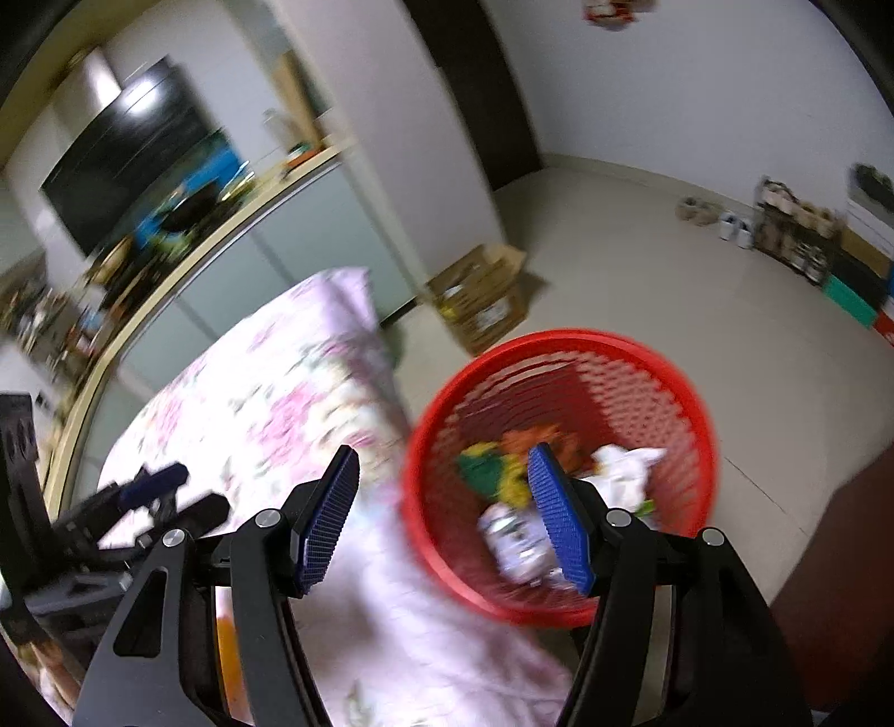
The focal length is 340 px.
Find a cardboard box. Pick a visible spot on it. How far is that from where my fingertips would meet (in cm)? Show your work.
Where the fingertips would meet: at (446, 462), depth ≈ 12.9 cm
Cardboard box: at (481, 297), depth ≈ 106.4 cm
Ahead = object depth - fingertip depth = 106.4 - 12.9 = 93.5 cm
Right of the fingertips ≈ 11.7 cm
Down from the fingertips ≈ -25.7 cm
Distance = sqrt(ahead^2 + right^2 + down^2) = sqrt(93.5^2 + 11.7^2 + (-25.7)^2) = 97.7 cm
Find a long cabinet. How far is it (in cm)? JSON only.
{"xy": [224, 258], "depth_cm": 95.1}
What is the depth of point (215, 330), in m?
1.058
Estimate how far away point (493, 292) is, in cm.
107.6
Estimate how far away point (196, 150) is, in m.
1.020
